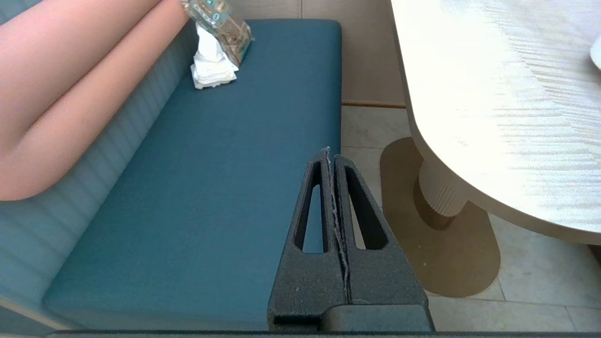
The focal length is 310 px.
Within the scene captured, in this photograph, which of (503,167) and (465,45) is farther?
(465,45)

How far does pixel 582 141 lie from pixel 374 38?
114.9 centimetres

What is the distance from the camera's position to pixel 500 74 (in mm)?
444

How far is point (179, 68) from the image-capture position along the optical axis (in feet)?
3.157

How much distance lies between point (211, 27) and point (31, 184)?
65.1cm

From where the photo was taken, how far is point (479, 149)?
0.342 metres

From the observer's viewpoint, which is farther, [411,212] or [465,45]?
[411,212]

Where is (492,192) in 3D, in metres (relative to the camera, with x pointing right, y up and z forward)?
(0.193, -0.020, 0.302)

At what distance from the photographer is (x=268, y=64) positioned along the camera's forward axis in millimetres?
1023

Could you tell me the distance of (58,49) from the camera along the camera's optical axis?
0.521 meters

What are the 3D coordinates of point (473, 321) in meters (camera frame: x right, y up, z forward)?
(0.536, -0.463, 0.929)

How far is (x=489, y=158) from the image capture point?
13.13 inches

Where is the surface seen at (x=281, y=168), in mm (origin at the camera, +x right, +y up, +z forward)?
(-44, 8, 709)

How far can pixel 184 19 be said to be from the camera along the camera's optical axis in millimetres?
891

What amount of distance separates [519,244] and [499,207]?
1.017m

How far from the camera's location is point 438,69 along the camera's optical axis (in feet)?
1.490

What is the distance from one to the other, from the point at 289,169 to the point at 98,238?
0.420 metres

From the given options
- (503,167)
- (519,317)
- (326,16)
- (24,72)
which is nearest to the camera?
(503,167)

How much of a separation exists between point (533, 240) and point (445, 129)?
104.7cm

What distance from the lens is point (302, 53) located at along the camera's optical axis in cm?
106.8

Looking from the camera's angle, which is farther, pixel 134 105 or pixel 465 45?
pixel 134 105

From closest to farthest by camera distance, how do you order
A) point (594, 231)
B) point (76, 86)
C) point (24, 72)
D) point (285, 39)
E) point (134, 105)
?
1. point (594, 231)
2. point (24, 72)
3. point (76, 86)
4. point (134, 105)
5. point (285, 39)

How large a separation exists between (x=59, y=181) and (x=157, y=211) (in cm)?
18.3
